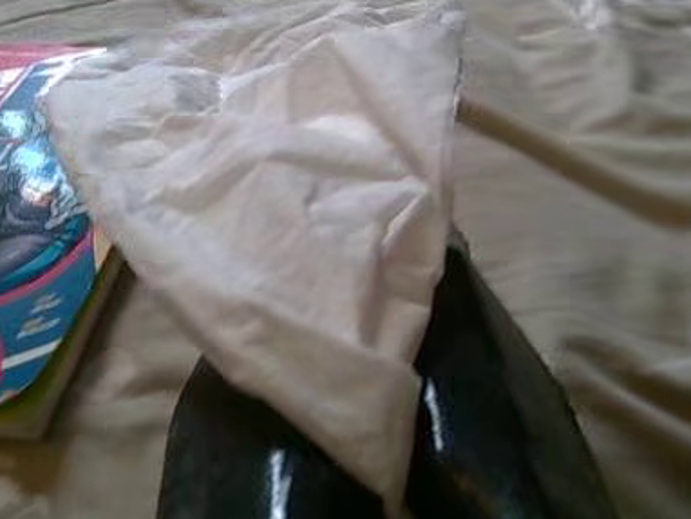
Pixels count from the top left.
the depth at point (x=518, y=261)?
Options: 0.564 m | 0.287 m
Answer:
0.287 m
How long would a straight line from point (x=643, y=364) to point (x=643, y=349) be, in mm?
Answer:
6 mm
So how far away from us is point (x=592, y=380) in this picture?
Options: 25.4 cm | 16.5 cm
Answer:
25.4 cm
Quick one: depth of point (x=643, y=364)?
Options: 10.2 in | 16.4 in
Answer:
10.2 in
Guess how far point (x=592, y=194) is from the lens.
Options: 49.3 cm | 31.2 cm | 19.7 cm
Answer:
31.2 cm
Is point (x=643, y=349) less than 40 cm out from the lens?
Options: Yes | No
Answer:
Yes
